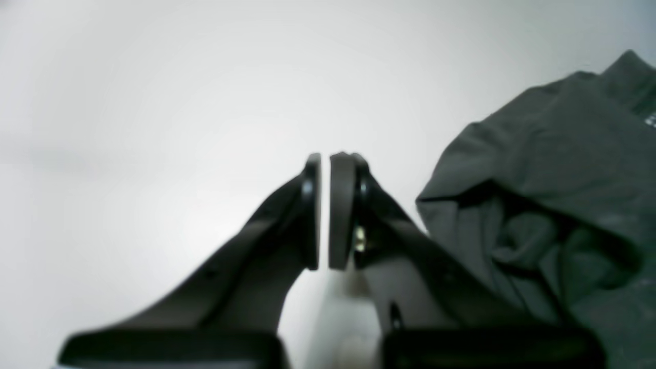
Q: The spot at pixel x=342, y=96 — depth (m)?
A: 0.173 metres
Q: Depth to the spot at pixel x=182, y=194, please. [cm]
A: 14.3 centimetres
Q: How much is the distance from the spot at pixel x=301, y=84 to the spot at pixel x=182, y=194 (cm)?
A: 9.4 centimetres
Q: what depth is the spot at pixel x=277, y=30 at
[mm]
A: 190 millimetres
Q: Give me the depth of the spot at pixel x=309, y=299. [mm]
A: 129 millimetres
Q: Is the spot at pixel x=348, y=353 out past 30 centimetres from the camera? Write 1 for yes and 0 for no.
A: 0
